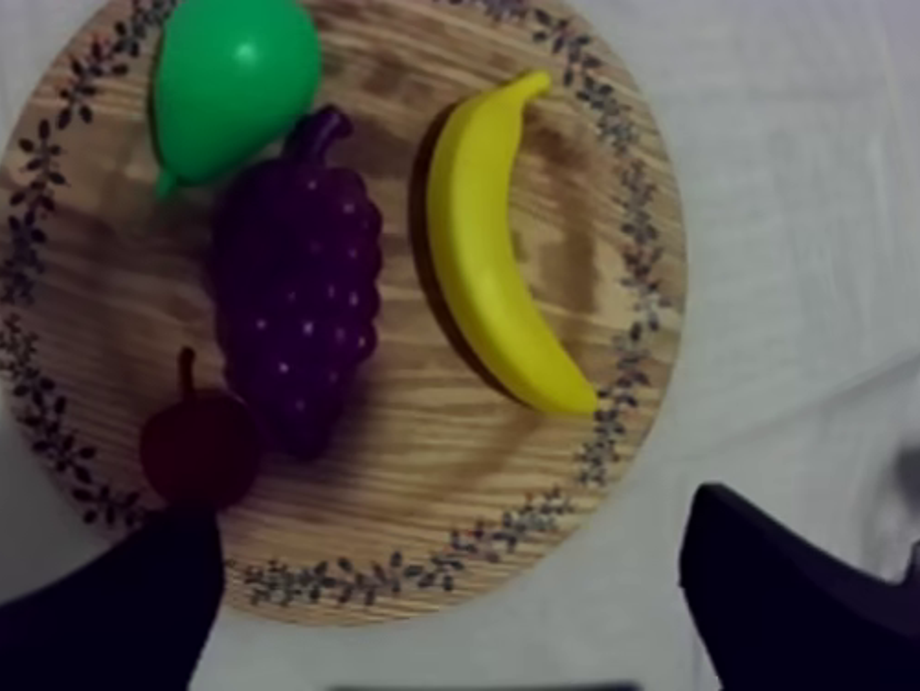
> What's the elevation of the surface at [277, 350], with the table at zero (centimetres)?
4.7 cm.
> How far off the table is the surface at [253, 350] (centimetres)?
4.3 cm.
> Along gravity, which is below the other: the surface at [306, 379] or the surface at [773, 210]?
The surface at [773, 210].
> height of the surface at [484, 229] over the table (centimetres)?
3.8 cm.
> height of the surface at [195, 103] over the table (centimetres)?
5.3 cm.
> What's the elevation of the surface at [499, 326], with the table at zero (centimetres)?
3.9 cm.
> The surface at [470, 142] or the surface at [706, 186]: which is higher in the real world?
The surface at [470, 142].
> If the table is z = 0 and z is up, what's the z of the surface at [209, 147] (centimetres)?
3.9 cm.
